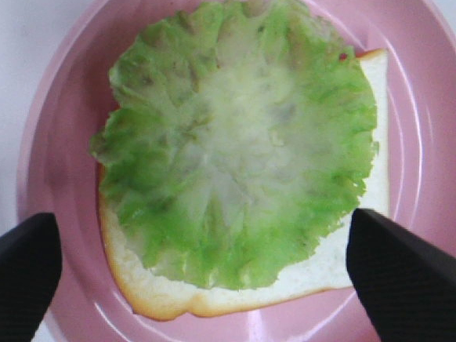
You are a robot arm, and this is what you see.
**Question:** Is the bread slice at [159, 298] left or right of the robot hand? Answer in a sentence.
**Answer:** Measured against the claw, the bread slice at [159, 298] lies left.

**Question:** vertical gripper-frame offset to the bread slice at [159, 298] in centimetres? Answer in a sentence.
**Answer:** To line the gripper up with the bread slice at [159, 298] in its own frame, it must move 4cm down.

